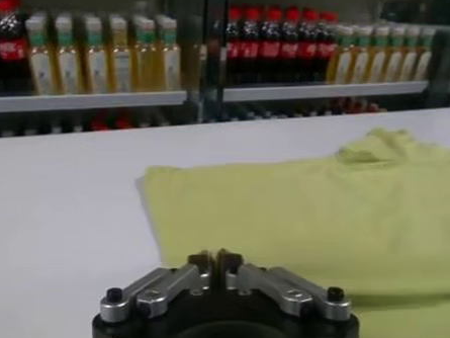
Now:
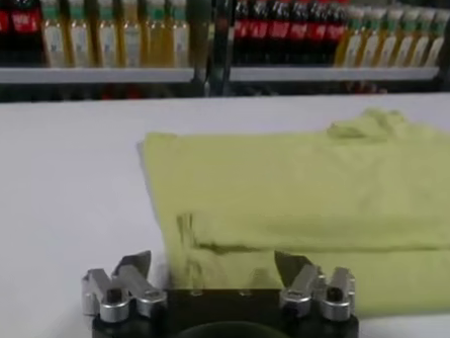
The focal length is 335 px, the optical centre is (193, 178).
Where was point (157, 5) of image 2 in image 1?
[147, 29]
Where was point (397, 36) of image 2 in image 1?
[386, 52]
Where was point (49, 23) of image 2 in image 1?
[36, 50]
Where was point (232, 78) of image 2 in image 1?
[225, 99]
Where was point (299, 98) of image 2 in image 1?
[301, 120]
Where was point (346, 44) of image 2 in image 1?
[336, 61]
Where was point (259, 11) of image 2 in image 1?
[249, 32]
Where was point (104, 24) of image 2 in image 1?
[93, 49]
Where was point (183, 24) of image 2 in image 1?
[174, 47]
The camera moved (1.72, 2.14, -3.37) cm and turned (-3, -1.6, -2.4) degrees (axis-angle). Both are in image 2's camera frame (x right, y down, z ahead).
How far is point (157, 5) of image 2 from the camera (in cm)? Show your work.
Same point in image 1: (147, 29)
Lens distortion: small
With the camera's turn undone = (147, 29) rotated by (3, 1.6, 2.4) degrees = (162, 6)
Disparity in x = 162 − 157 = 5 px, too small to triangulate
Depth by eye ≈ 96.5 cm
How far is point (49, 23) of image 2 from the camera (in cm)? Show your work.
Same point in image 1: (36, 50)
Lens distortion: small
With the camera's turn undone = (36, 50) rotated by (3, 1.6, 2.4) degrees = (50, 25)
Disparity in y = 25 − 23 = 2 px, too small to triangulate
Depth by eye ≈ 91.1 cm
